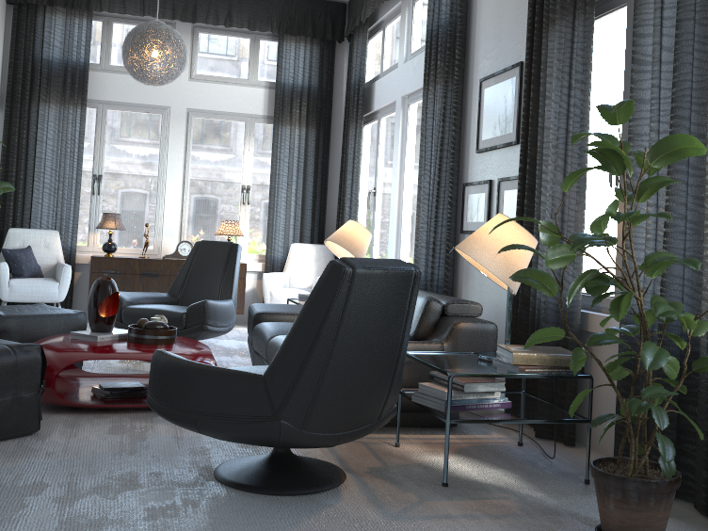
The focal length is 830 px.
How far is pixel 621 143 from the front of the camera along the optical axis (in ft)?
8.50

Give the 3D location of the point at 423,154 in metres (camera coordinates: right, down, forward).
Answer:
(0.49, -0.78, 5.85)

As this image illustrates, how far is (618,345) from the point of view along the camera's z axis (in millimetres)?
3612

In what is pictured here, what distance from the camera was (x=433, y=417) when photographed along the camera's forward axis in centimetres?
403

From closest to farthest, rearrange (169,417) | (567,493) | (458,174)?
1. (169,417)
2. (567,493)
3. (458,174)

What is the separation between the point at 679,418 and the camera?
306 centimetres

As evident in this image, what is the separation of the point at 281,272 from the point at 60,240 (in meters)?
2.06

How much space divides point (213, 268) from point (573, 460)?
3.22m

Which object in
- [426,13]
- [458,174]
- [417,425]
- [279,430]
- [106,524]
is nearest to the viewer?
[106,524]

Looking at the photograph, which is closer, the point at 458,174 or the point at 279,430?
the point at 279,430

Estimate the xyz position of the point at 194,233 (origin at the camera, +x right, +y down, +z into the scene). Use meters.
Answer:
(-1.57, -0.32, 8.23)

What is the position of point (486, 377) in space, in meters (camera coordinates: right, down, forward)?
(0.48, 0.41, 3.08)

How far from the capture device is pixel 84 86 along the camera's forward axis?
7.76 m

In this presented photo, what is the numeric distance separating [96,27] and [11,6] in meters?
0.77

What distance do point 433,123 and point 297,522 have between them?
145 inches

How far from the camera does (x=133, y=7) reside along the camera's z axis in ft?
25.6

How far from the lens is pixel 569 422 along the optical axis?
10.4 feet

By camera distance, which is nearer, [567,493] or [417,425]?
[567,493]

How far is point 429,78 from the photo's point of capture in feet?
19.1

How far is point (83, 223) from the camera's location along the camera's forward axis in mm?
7967

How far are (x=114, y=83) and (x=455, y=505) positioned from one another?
6.28 metres

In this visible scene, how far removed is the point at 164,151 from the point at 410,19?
281cm

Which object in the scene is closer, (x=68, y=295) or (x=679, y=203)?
(x=679, y=203)
